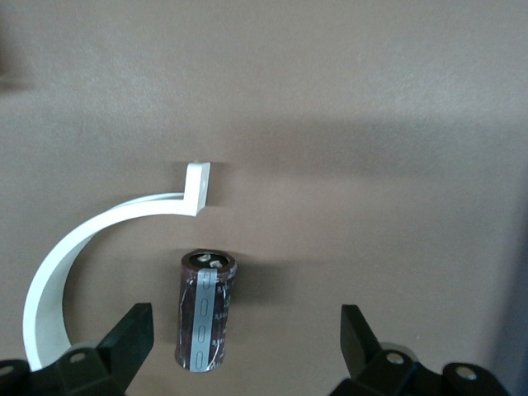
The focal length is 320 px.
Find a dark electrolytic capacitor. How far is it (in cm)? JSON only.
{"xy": [208, 270], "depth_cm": 16.4}
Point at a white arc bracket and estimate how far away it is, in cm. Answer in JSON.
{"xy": [46, 341], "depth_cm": 18.0}
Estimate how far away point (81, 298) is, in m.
0.192
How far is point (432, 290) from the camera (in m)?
0.202
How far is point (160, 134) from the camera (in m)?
0.171
